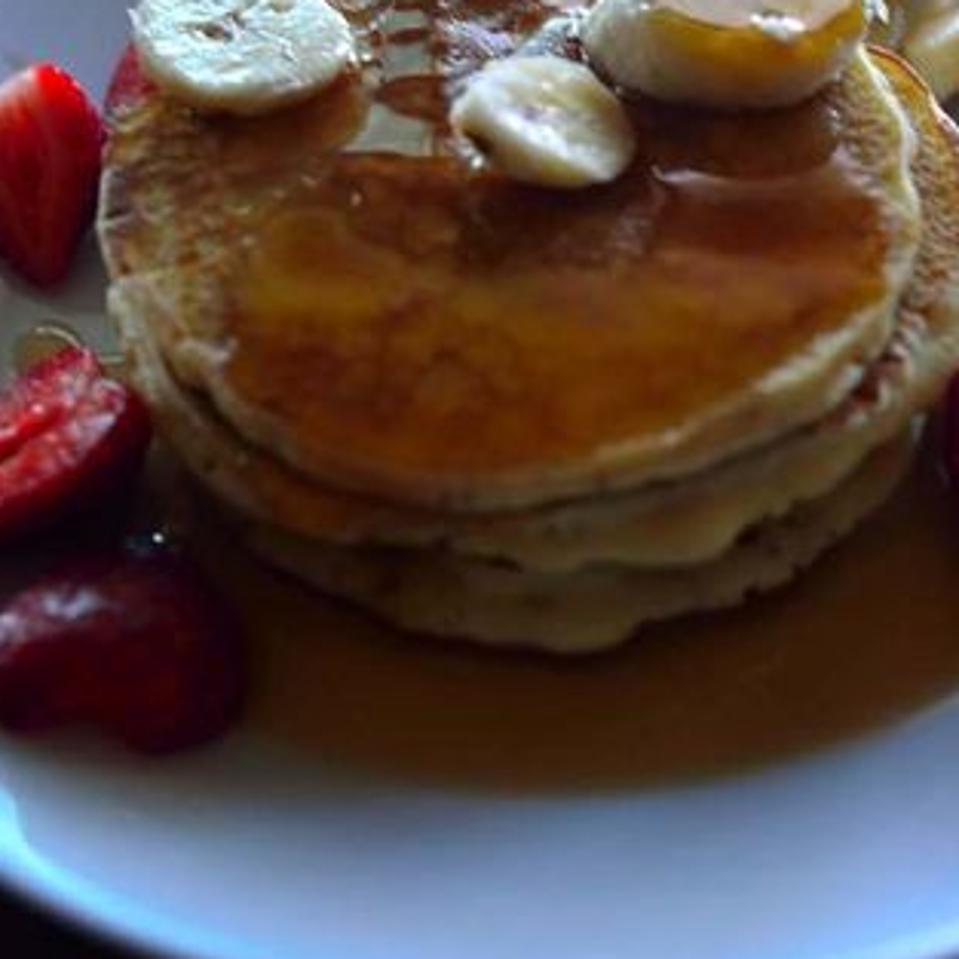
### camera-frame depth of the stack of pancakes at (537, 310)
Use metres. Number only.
0.305

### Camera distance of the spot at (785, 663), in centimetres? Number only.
30.5

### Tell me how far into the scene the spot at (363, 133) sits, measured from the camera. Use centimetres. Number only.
33.1

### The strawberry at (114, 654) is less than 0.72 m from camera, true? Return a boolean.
True

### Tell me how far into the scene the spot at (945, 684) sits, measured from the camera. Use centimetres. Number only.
29.8

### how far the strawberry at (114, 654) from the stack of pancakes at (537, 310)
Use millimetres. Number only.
66

